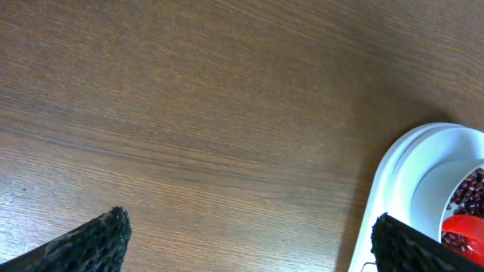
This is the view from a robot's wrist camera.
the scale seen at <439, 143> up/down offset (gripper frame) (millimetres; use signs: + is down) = 46
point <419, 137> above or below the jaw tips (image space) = above
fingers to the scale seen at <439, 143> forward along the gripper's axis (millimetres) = 154
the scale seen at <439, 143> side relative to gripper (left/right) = right
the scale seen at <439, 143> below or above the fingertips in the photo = above
